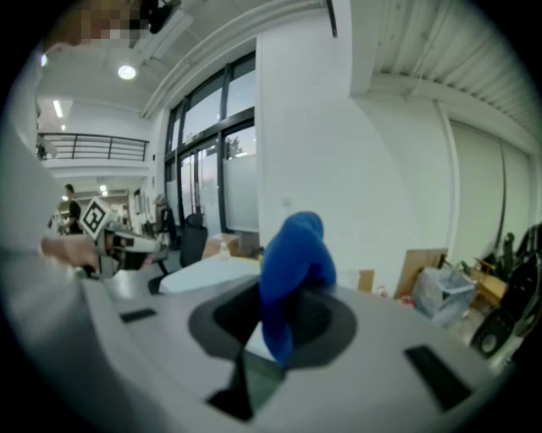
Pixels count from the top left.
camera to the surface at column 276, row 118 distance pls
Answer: 1.37 meters
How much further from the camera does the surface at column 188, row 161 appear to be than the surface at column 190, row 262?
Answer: 1.48 meters
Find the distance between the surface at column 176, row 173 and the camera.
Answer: 2.84 meters
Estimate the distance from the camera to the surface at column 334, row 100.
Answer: 1.06 meters
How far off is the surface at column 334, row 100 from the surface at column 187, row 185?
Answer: 3.34 meters
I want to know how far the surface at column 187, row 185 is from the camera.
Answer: 2.75 meters
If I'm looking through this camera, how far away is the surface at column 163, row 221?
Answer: 2.43 meters
